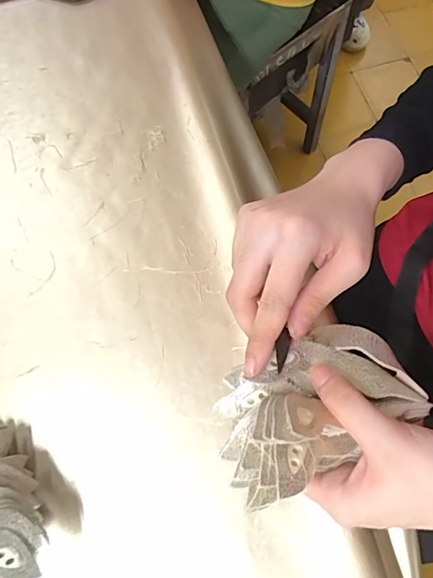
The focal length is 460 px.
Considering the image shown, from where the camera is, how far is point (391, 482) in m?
0.231

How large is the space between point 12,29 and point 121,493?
1.553 feet

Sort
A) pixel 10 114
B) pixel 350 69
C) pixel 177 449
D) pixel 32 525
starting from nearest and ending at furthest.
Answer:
pixel 32 525 < pixel 177 449 < pixel 10 114 < pixel 350 69

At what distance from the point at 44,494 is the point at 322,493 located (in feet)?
0.711

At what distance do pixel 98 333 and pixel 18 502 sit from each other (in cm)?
12.7

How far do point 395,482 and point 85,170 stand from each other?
0.363 metres

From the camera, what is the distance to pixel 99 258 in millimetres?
413

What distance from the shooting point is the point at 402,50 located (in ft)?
4.313

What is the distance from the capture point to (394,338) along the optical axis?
433 millimetres

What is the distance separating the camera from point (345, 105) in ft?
4.270

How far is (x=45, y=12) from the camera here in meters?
0.495

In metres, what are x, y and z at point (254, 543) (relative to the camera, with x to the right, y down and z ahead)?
(0.029, 0.182, 0.348)

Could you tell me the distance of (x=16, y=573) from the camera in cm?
30.4

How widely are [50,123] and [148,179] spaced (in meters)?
0.117

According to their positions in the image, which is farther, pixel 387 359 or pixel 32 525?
pixel 32 525

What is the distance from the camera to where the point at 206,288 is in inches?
15.70

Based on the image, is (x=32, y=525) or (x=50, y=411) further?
(x=50, y=411)

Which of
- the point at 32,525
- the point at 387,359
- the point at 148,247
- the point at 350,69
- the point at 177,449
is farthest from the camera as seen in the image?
the point at 350,69

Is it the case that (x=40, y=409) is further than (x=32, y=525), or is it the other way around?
(x=40, y=409)

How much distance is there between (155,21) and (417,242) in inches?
14.45

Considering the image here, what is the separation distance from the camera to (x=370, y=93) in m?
1.302

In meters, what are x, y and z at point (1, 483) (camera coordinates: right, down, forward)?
(-0.139, 0.125, 0.328)

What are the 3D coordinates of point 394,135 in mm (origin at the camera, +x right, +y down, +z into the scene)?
(150, -130, 362)
